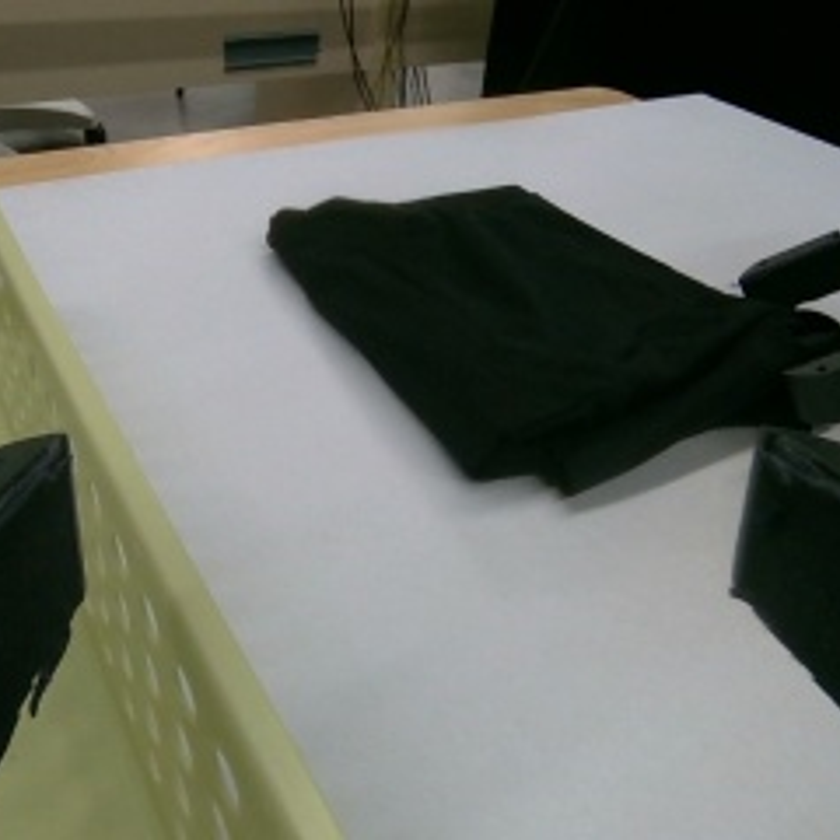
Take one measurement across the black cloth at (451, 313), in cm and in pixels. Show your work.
True size ≈ 20.4 cm
Endpoints: (266, 234), (713, 426)
Size in pixels = √((713 − 266)² + (426 − 234)²) = 486 px
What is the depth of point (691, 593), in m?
0.23
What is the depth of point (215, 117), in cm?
211.4
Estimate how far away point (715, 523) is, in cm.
25.2
